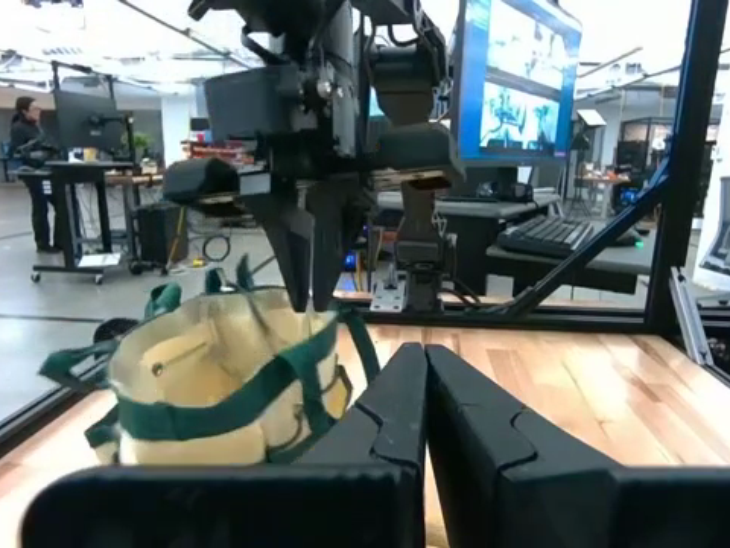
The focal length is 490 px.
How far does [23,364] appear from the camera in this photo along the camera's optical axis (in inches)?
83.24

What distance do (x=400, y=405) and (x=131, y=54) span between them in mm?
5145

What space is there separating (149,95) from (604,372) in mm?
4605

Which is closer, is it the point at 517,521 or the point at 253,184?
the point at 517,521

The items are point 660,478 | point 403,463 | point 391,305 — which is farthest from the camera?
point 391,305

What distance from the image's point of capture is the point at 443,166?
28.2cm

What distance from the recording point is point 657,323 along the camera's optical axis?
2.343 feet

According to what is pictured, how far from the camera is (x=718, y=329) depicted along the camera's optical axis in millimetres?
776

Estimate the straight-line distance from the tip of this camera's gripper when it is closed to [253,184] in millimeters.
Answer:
186

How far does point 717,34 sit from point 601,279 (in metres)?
0.429

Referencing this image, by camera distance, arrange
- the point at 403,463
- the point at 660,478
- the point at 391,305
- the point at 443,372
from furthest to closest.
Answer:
the point at 391,305
the point at 443,372
the point at 403,463
the point at 660,478

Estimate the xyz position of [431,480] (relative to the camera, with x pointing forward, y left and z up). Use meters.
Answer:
(0.356, -0.048, -0.151)

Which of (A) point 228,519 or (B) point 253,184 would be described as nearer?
(A) point 228,519

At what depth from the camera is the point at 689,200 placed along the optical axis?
0.679 metres

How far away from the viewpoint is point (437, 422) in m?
0.087

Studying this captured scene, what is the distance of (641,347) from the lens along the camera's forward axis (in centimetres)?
63.9

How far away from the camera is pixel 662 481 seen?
0.035 metres

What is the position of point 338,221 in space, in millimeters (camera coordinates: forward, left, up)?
(305, 16, 32)

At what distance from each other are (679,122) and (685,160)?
0.053 m

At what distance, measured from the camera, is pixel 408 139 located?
0.290m

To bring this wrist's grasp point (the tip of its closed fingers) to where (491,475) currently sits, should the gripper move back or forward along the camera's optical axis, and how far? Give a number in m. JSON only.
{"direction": "back", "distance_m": 0.048}

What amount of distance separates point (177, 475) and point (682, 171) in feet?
2.611

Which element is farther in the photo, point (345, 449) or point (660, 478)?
point (345, 449)

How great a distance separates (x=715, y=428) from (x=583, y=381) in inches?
5.15

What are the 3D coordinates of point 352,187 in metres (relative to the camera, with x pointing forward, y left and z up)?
(0.309, 0.008, 0.053)

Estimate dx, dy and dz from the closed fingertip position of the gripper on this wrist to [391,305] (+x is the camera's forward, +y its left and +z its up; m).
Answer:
(0.635, -0.027, -0.027)
